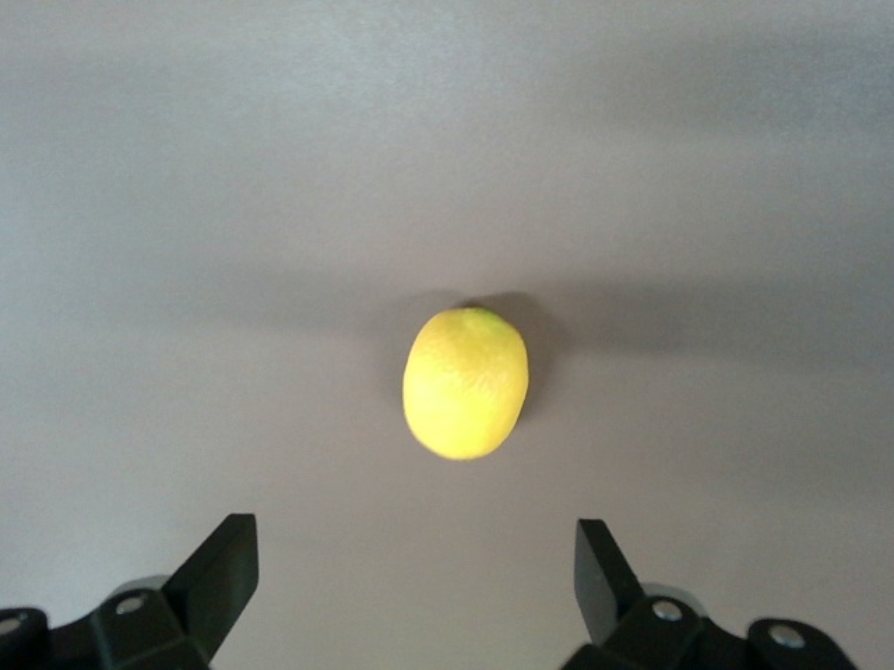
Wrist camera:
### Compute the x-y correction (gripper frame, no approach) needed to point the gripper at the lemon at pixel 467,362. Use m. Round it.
right 0.02, up 0.04

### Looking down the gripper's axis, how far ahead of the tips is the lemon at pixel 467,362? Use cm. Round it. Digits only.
9

